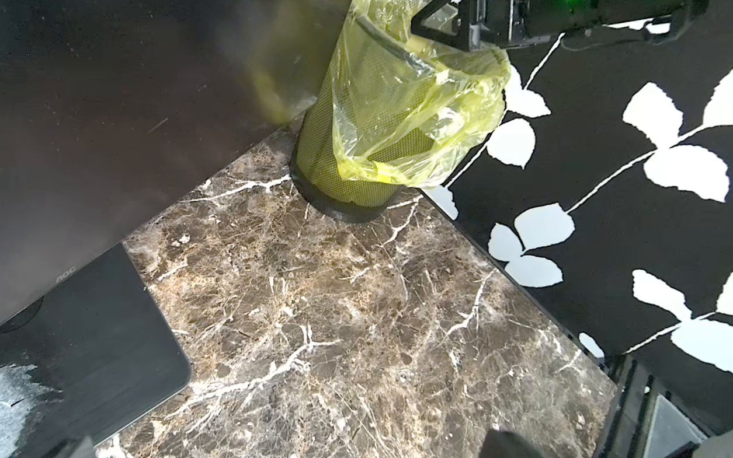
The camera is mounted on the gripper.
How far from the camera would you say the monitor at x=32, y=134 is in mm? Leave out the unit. 146
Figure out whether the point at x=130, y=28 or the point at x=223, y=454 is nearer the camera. point at x=130, y=28
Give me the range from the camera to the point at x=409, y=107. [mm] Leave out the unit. 470
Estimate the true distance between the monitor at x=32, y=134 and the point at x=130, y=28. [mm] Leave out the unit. 63
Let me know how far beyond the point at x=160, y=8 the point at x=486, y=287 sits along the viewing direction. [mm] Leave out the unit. 536
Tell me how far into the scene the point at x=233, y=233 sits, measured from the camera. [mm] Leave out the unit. 523
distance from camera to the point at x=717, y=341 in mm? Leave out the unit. 696
